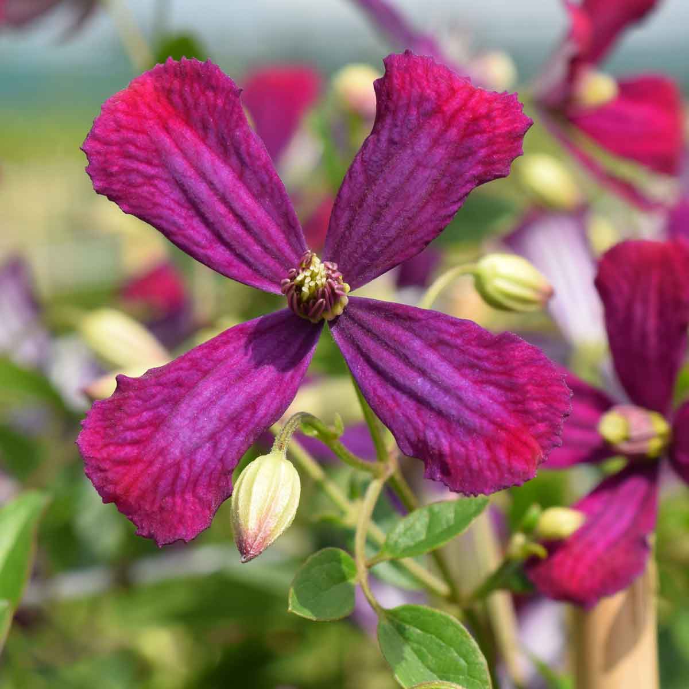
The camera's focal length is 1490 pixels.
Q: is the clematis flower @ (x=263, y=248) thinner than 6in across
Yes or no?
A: Yes.
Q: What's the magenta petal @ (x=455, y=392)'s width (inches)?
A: 0.7in.
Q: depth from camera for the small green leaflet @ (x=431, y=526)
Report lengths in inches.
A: 8.0in.
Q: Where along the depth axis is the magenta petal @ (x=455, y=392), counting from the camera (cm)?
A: 18.7cm.
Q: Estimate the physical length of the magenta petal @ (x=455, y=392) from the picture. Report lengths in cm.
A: 3.1cm.
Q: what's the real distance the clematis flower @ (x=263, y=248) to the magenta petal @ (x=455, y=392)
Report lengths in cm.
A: 3.5cm.
